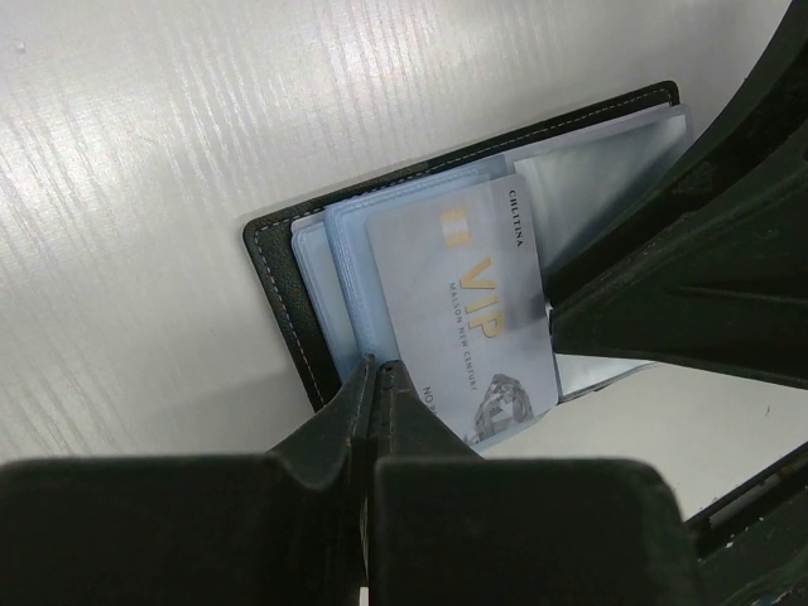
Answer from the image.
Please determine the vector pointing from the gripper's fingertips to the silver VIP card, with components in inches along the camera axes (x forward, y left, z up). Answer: [0.2, -0.9, 1.4]
